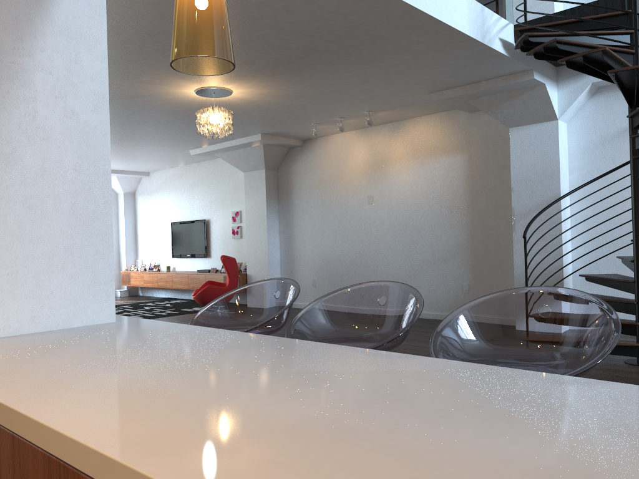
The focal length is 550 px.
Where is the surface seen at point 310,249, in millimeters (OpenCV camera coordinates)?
(-160, 182, 9770)

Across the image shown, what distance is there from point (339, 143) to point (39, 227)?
7374 millimetres

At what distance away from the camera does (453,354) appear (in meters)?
1.72

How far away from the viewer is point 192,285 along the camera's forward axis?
37.5 ft

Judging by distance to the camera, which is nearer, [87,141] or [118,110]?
[87,141]

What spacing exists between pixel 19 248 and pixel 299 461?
1.78 meters

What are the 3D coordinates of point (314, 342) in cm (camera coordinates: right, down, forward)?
(-2, 33, 178)

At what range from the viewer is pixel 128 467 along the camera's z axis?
82 cm

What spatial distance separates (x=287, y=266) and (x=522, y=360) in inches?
336

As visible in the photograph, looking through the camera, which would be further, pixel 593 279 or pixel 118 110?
pixel 118 110

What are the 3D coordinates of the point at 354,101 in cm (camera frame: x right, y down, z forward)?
(46, -179, 717)

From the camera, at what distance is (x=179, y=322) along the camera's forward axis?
865cm

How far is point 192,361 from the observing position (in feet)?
5.08

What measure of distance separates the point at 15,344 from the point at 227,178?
9.57 metres

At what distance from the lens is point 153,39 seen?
4.82 metres

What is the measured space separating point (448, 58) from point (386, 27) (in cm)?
114

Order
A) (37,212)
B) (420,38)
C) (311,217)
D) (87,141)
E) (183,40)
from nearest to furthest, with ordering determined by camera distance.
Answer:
(183,40)
(37,212)
(87,141)
(420,38)
(311,217)

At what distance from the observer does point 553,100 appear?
21.2 ft

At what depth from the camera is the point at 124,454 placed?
86 cm

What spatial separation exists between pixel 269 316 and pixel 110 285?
2.40 ft

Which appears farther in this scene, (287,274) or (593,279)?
(287,274)

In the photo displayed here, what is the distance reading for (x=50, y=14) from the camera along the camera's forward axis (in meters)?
2.27

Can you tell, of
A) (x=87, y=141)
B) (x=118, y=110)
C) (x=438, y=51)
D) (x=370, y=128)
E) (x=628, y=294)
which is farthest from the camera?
(x=370, y=128)
